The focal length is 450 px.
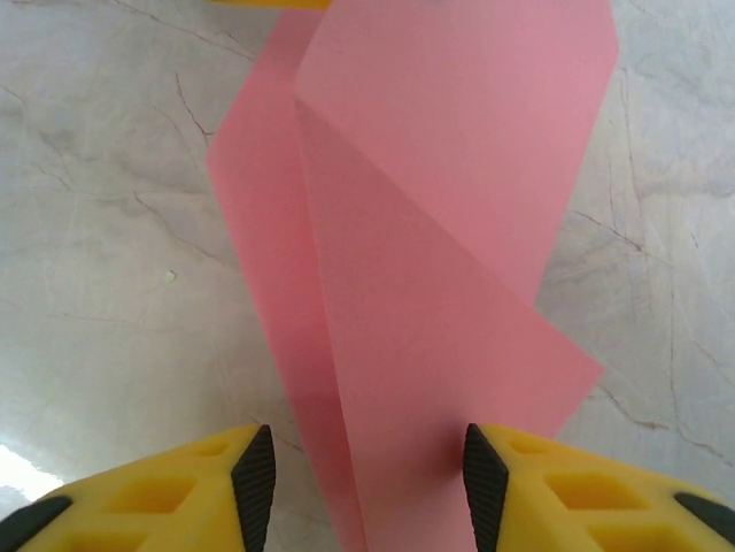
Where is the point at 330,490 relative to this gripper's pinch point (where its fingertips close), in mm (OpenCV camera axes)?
(-9, 16, 16)

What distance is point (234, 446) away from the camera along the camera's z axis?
0.08 meters

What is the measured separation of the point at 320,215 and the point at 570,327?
0.258 ft

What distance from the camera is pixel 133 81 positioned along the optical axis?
106mm

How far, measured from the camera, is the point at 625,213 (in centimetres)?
13.9

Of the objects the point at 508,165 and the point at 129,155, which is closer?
the point at 129,155

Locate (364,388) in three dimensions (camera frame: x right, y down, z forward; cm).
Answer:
(0.1, 2.7, 10.9)

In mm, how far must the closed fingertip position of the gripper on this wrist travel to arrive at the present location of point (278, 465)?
27

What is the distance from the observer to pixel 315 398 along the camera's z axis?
0.11m

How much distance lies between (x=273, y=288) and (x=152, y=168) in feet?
0.13

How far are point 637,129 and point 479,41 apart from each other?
0.199ft

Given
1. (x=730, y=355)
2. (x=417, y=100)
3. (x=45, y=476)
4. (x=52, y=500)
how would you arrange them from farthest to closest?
(x=730, y=355)
(x=417, y=100)
(x=45, y=476)
(x=52, y=500)

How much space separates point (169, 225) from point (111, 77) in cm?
3.7

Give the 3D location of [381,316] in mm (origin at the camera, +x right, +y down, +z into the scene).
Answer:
(5, 10, 112)

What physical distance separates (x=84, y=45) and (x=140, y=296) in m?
0.06

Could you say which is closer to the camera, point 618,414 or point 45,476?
point 45,476

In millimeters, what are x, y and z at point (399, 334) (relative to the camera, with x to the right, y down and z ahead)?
(9, 14, 113)

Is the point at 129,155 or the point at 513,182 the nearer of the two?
the point at 129,155

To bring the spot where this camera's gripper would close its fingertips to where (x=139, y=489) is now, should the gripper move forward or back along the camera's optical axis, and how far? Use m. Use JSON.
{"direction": "back", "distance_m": 0.024}

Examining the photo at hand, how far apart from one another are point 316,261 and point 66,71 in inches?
2.83

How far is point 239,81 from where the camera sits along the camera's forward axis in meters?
0.11

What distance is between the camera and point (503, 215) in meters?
0.13

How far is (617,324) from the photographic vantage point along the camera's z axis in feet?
0.44

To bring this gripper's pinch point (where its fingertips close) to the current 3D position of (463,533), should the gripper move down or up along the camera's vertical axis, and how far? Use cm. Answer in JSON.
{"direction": "down", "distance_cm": 3.1}

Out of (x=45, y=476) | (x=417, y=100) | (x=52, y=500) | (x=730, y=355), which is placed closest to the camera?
(x=52, y=500)

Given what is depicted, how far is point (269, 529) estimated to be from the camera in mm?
105

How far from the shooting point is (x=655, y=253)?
14.1 cm
